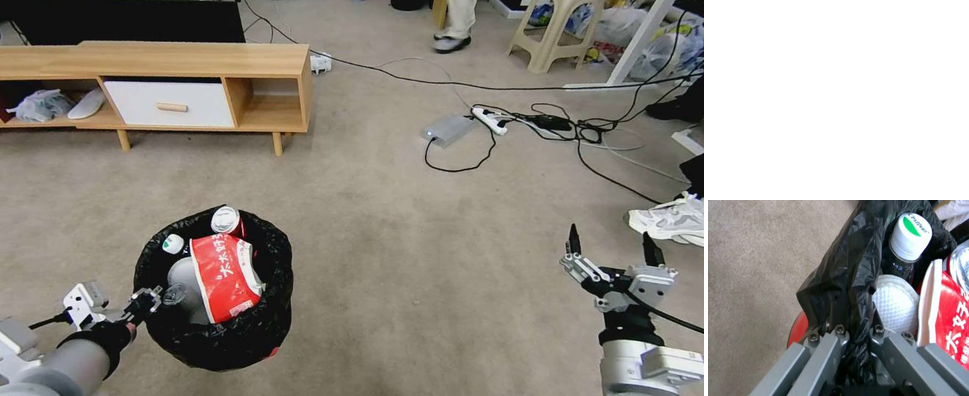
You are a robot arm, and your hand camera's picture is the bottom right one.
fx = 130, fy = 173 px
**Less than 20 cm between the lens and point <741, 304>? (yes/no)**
no

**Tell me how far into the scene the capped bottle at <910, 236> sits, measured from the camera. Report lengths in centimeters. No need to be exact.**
approximately 10 cm

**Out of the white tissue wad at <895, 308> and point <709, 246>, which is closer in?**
the white tissue wad at <895, 308>

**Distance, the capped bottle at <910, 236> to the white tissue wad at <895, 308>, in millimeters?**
approximately 46 mm

